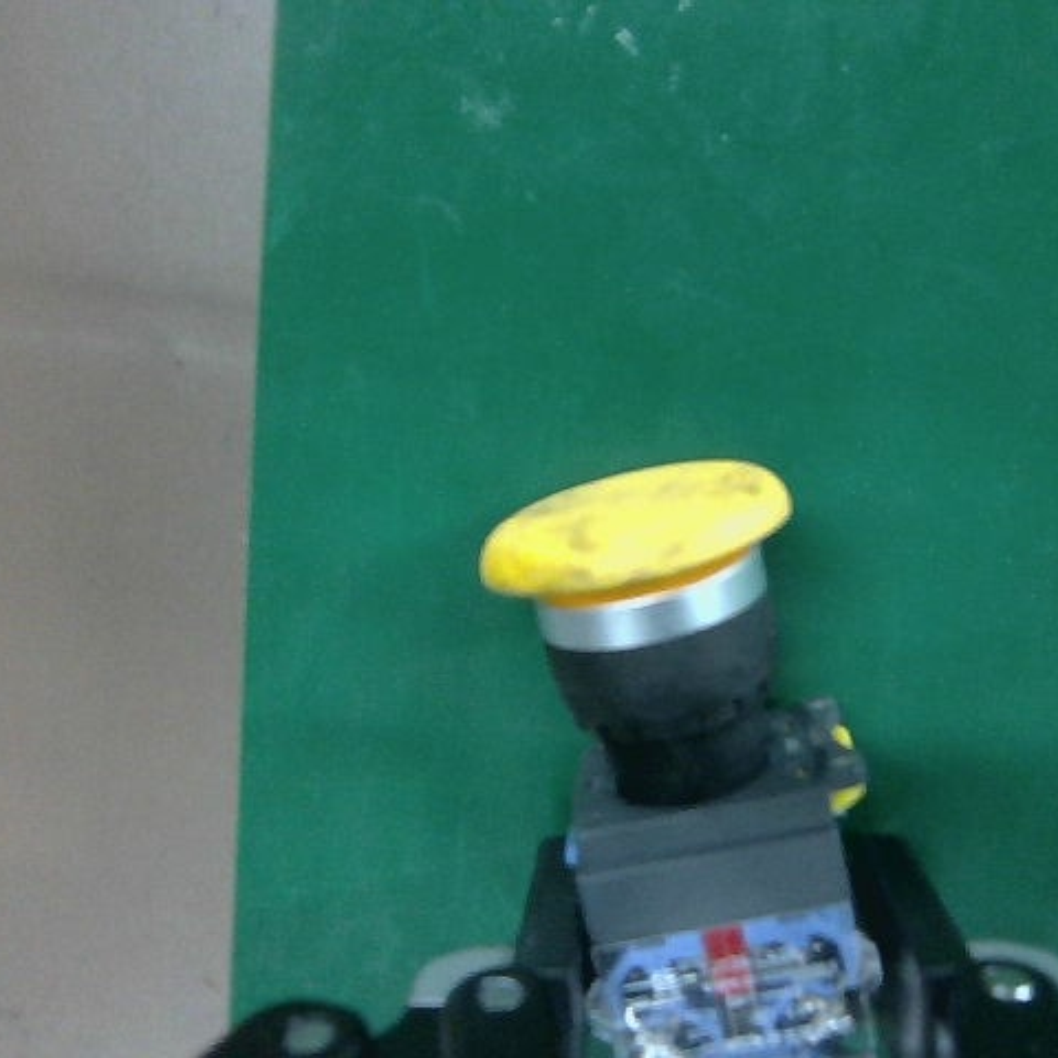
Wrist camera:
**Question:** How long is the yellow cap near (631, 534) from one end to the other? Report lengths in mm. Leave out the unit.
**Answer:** 39

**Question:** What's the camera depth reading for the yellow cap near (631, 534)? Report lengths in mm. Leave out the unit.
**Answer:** 118

